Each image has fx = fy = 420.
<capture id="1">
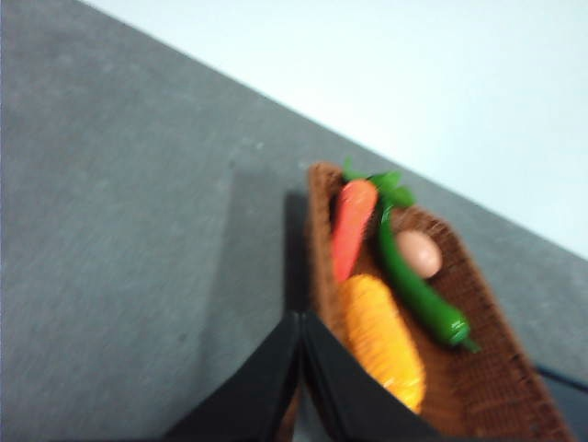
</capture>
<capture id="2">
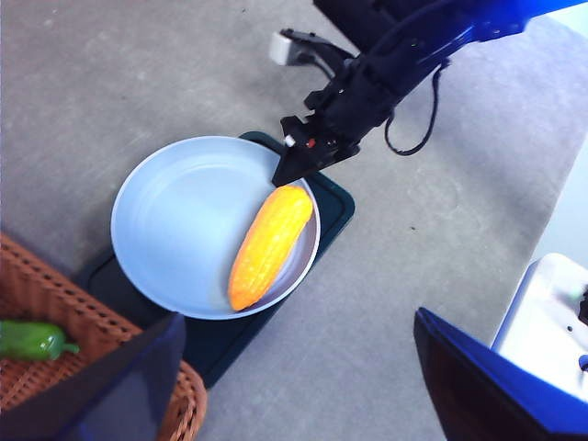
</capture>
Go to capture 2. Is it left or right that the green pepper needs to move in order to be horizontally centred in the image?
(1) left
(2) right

2

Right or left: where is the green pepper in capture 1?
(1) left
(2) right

2

